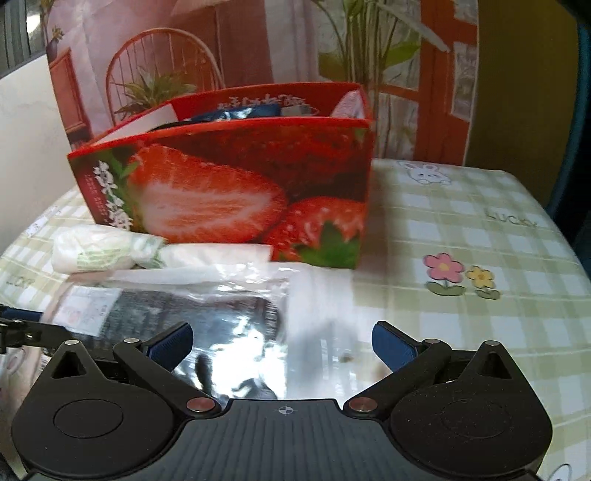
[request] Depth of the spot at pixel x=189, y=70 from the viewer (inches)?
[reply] 20.7 inches
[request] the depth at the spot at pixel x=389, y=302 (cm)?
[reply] 22.2 centimeters
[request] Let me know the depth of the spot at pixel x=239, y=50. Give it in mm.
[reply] 466 millimeters
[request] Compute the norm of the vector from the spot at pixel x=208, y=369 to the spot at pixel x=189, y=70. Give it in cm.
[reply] 65.8 centimeters
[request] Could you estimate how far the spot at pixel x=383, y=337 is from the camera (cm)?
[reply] 11.9 centimeters
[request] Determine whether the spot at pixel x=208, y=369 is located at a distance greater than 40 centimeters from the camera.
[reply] no
